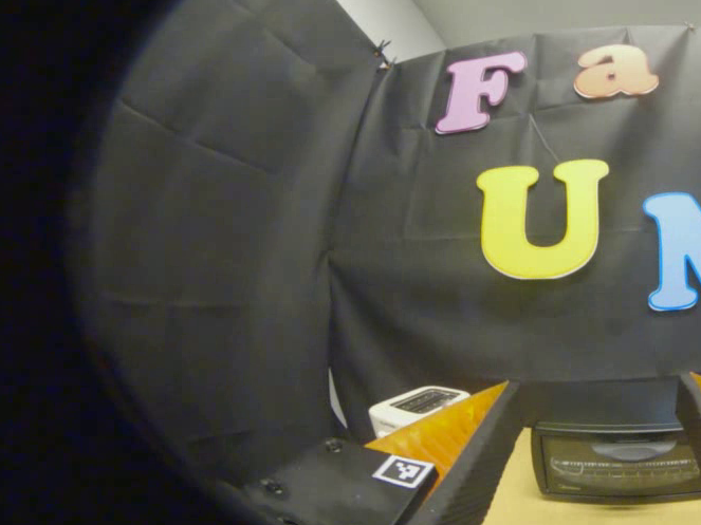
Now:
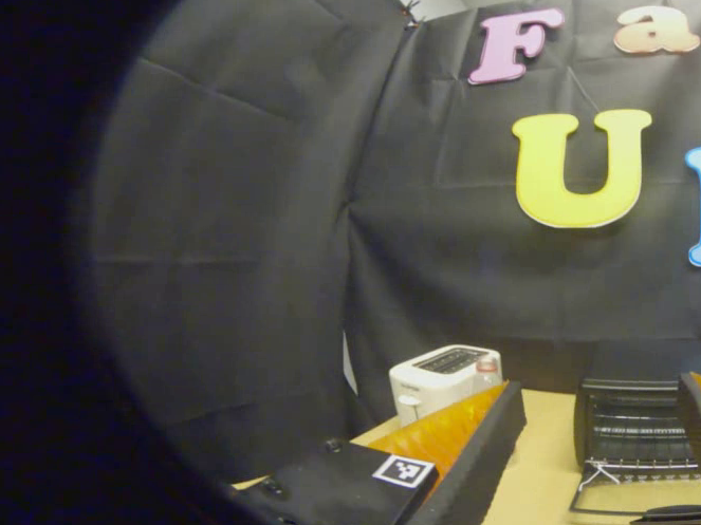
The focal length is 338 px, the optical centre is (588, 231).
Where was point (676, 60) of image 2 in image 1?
[634, 104]
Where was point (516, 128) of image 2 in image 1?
[480, 181]
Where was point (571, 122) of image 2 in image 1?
[531, 174]
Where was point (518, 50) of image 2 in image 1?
[482, 97]
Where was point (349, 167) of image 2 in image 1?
[326, 217]
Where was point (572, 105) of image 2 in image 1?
[533, 155]
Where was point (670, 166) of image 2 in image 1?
[629, 214]
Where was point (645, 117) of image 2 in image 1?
[602, 167]
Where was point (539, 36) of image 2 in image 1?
[503, 82]
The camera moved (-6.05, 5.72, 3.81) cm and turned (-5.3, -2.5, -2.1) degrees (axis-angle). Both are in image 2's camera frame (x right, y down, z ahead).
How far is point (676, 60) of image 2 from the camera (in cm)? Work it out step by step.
In image 1: (634, 104)
Lens distortion: too large to triangulate
Depth ~ 86.0 cm
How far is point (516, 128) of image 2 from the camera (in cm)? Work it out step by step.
In image 1: (480, 181)
Lens distortion: too large to triangulate
Depth ~ 85.7 cm
